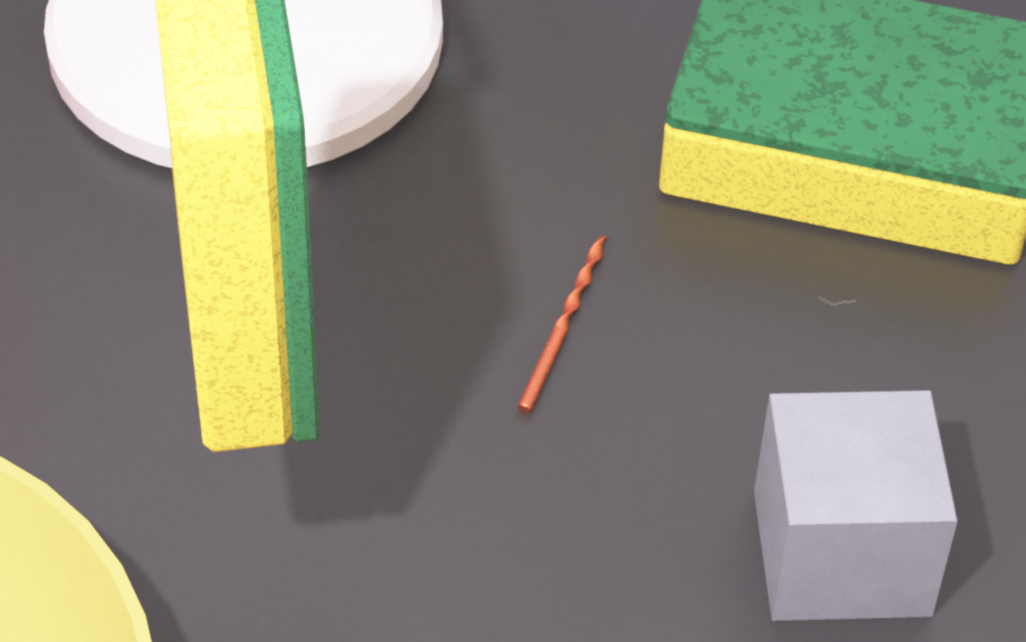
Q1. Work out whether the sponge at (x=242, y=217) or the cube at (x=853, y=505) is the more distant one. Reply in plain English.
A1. The cube, it's more distant.

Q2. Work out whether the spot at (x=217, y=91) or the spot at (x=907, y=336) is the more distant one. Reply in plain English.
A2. The spot at (x=907, y=336), it's more distant.

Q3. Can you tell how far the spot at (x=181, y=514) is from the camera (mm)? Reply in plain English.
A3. Roughly 652 millimeters from the viewpoint.

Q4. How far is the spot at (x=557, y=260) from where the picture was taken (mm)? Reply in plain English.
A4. It's about 715 millimeters away.

